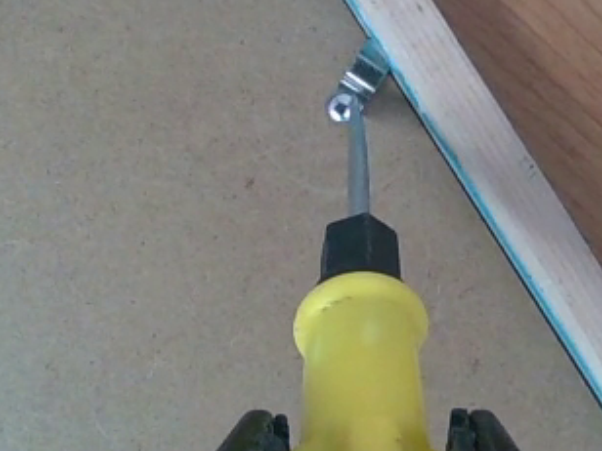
> Is the separation between the screwdriver near (356, 350) and the camera under 8 inches? (Y/N)
Y
> Is the separation between the clip near (358, 82) and the camera under 13 inches? (Y/N)
Y
> Is the separation between the surface at (333, 94) and the camera under 3 inches? (Y/N)
N
> Is the separation between the surface at (81, 207) and the camera under 9.5 inches? (Y/N)
Y
> Is the separation between the surface at (530, 430) and the camera under 10 inches? (Y/N)
Y
> Is the separation between the surface at (167, 291) and the camera under 3.6 inches? (Y/N)
N
> Estimate the camera's range to the surface at (100, 184).
7.1 inches
